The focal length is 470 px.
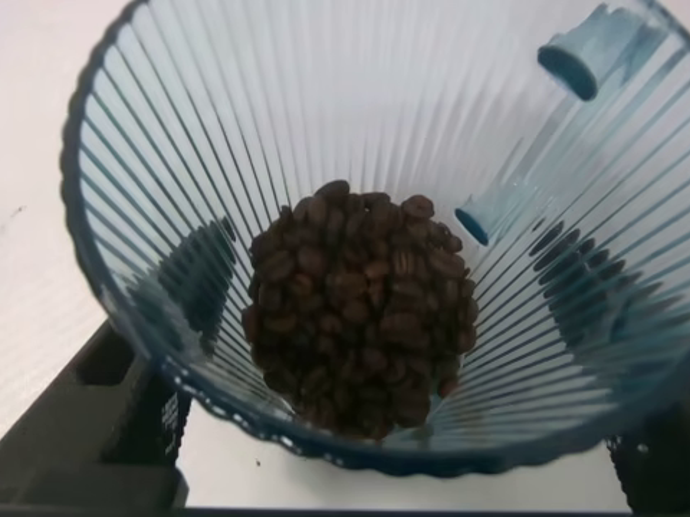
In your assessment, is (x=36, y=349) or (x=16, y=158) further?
(x=16, y=158)

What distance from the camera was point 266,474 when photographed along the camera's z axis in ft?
0.47

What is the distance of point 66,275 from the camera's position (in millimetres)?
168

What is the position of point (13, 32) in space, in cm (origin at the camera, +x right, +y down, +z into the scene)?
(-15.2, -10.4, 21.4)

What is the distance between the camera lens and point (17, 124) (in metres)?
0.19

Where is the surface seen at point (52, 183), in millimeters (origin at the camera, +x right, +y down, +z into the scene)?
(-115, -30, 183)

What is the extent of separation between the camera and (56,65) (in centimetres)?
20.7

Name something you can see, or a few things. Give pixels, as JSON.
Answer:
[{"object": "cup", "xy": [410, 173]}]

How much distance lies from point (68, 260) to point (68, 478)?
12.8 centimetres

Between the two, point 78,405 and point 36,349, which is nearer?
point 78,405

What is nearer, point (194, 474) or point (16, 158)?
point (194, 474)

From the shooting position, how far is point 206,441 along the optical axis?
14.6 centimetres

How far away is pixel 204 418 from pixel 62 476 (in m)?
0.09

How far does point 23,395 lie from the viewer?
0.490 ft

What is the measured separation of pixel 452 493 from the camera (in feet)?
0.46

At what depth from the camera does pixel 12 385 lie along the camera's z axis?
0.494 feet
